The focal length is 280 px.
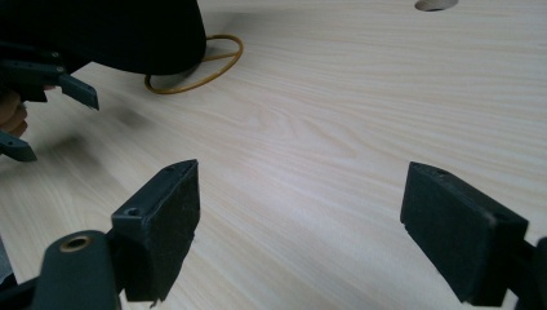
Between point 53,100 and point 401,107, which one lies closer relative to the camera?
point 401,107

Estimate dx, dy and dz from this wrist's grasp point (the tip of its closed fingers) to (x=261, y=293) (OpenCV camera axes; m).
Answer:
(-0.016, 0.080, 0.062)

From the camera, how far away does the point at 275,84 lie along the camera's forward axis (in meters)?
0.331

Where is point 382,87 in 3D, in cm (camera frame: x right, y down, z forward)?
(10.8, -6.7, 27.7)

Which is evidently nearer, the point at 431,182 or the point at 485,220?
the point at 485,220

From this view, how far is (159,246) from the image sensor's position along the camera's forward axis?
6.9cm

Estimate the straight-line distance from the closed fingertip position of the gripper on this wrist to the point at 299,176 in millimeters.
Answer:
118

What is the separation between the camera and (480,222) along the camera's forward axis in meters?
0.066

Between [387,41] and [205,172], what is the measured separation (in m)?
0.257

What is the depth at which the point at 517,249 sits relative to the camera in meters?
0.064

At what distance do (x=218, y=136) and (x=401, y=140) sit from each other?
0.174 m

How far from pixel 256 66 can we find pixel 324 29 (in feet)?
0.377

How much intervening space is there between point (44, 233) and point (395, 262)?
306 mm

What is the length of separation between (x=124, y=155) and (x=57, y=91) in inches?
13.04

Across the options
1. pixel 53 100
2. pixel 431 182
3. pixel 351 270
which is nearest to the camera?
pixel 431 182

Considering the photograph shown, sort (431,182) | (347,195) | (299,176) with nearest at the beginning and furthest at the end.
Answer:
(431,182) < (347,195) < (299,176)

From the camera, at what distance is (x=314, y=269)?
17.6cm

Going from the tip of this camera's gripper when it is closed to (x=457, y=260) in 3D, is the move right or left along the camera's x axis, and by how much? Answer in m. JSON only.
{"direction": "right", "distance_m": 0.040}

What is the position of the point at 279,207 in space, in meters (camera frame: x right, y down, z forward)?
(0.005, 0.040, 0.214)

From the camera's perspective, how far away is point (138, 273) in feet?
0.217

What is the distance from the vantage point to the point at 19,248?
259mm

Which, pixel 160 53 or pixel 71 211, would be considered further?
pixel 160 53

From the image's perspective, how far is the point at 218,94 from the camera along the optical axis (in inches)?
13.74

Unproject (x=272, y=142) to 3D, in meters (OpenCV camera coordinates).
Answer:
(0.000, -0.011, 0.265)

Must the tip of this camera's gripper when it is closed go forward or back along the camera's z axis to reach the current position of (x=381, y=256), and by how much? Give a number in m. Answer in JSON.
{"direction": "forward", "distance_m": 0.058}

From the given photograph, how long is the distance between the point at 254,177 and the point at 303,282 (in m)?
0.097

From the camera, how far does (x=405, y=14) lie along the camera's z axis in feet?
1.188
